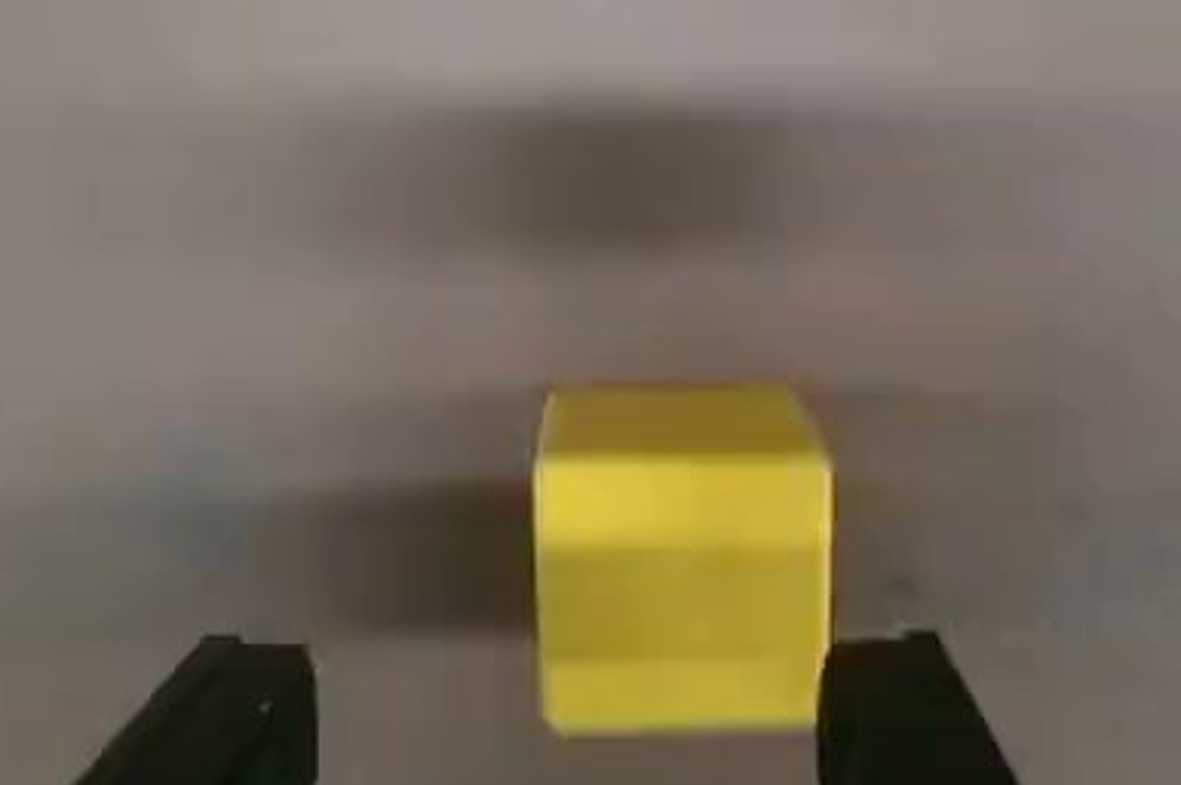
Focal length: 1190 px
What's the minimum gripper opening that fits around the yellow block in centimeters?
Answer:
About 5.0cm across.
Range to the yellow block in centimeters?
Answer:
About 19.8cm from the camera.
